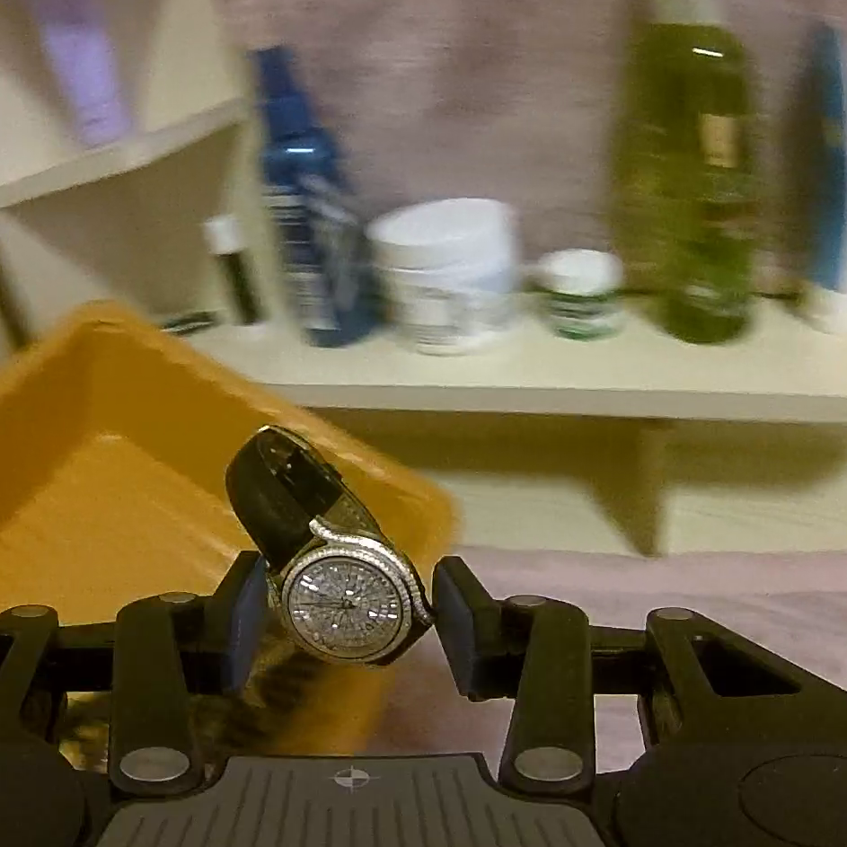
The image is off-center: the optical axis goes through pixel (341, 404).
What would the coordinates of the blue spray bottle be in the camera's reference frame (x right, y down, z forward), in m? [-0.019, -0.100, 0.300]
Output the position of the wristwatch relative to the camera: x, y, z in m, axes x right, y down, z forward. [-0.001, 0.036, 0.127]
